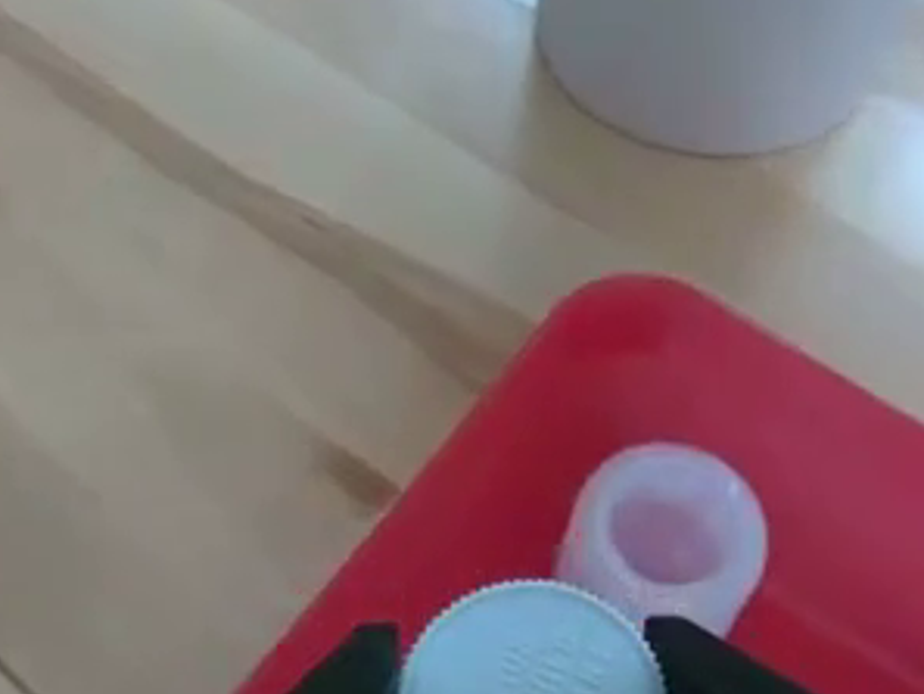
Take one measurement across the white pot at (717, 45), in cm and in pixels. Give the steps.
Actual size: about 8.7 cm
Edge pixels: (546, 51), (888, 51)
Size in the image = 888 - 546 = 342 px
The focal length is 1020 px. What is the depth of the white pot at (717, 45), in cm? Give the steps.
Distance from the camera = focal length * actual size / size in the image = 1020 * 8.7 / 342 = 25.9 cm
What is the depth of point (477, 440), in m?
0.166
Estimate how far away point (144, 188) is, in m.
0.269
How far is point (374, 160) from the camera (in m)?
0.270
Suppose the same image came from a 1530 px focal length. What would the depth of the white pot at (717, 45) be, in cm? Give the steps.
Distance from the camera = focal length * actual size / size in the image = 1530 * 8.7 / 342 = 38.9 cm
